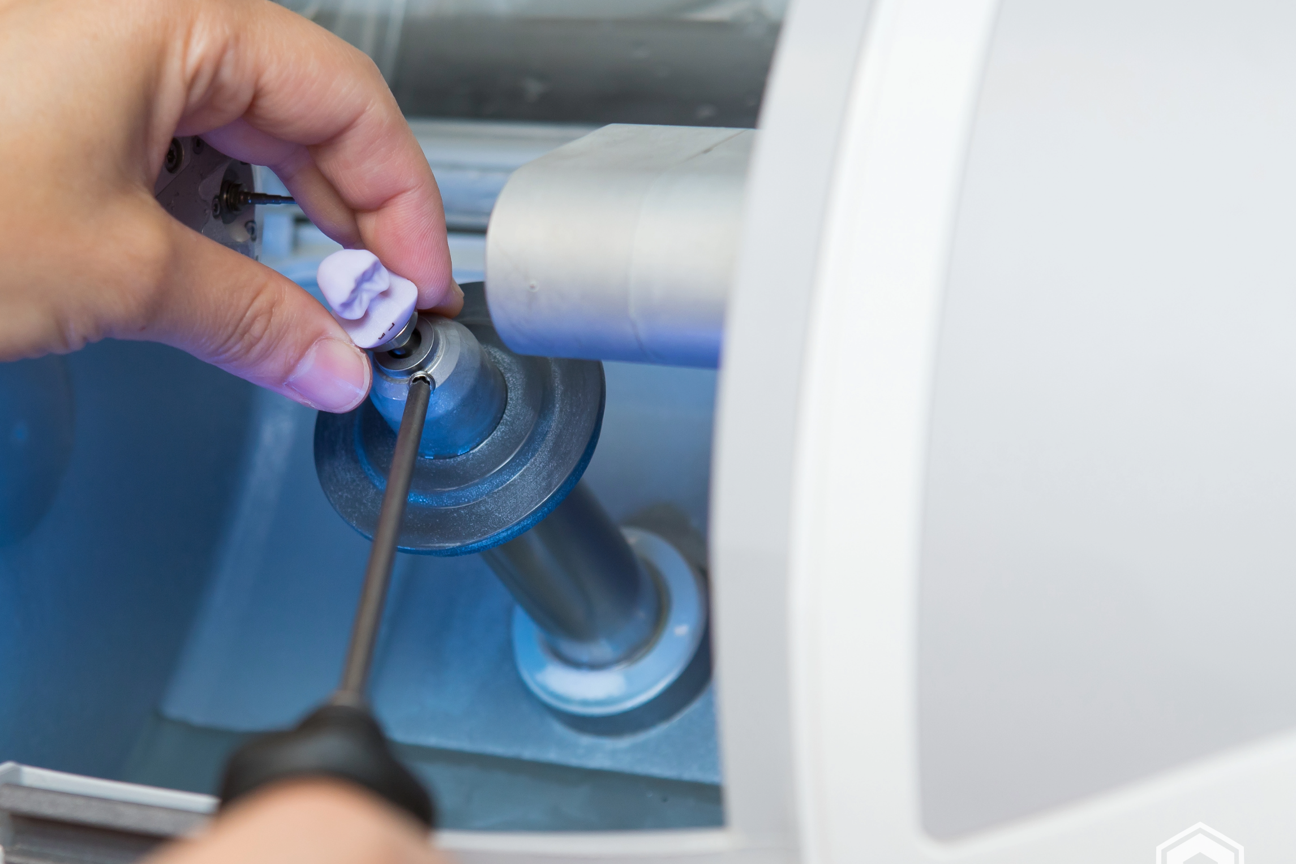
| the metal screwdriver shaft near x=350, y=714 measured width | 0.2 inches |
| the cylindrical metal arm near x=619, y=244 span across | 2.2 inches |
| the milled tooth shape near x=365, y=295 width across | 0.7 inches |
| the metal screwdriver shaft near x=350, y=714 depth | 11.1 inches |
